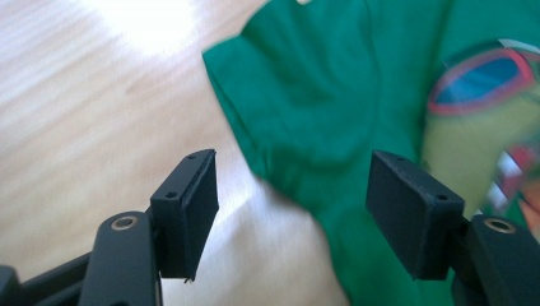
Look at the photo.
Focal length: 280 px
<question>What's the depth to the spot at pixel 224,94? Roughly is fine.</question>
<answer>7 inches</answer>
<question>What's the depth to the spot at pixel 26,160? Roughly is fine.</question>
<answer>6 inches</answer>
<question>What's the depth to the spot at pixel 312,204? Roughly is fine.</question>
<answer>5 inches</answer>
